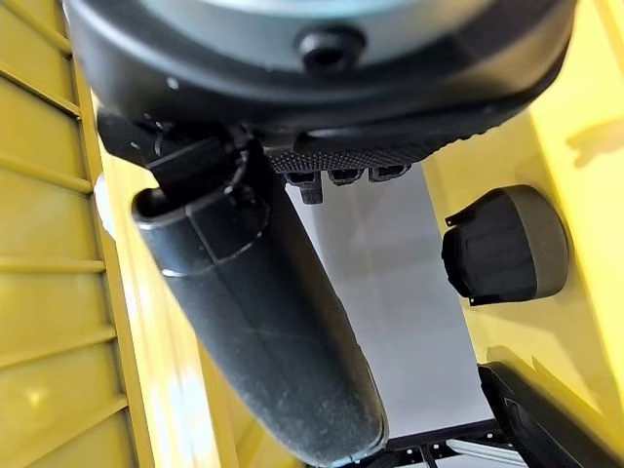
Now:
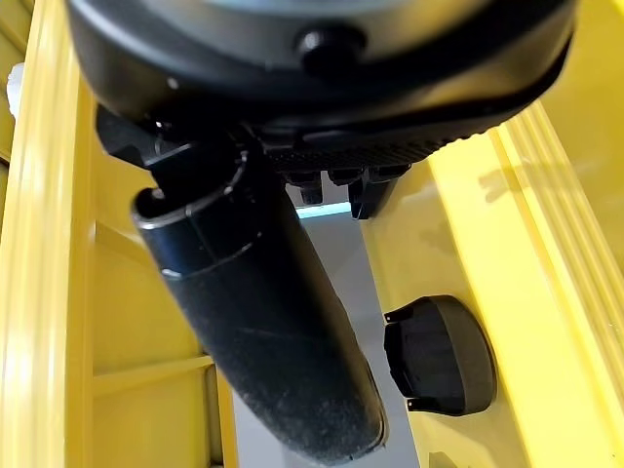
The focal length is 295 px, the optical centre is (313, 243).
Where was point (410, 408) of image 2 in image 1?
[471, 303]
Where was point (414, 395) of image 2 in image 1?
[474, 294]
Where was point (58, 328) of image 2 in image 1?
hidden
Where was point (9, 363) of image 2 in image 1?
[129, 251]
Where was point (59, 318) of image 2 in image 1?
hidden
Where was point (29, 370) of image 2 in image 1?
[147, 256]
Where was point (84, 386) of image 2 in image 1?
hidden
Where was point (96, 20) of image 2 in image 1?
on the gripper
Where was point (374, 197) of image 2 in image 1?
hidden
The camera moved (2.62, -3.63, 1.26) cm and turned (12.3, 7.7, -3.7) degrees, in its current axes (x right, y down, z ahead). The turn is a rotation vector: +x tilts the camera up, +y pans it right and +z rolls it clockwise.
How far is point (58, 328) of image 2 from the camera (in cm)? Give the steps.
In image 1: hidden, so can't triangulate
Depth ≈ 20.2 cm
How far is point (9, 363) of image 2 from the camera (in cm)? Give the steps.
In image 1: (129, 251)
Lens distortion: small
Corrected for the turn = (129, 251) rotated by (-12.3, -7.7, 3.7) degrees = (60, 305)
Shift in y = 305 - 363 = -58 px
Pixels from centre = 305 - 243 = 62 px
Depth = (focal length × move down - pixels from centre × move ahead) / shift = (295 × (-3.63) - 62 × 1.26) / (-58) = (-1070.85 - 78.12) / (-58) = -1148.97 / (-58) = 19.8 cm
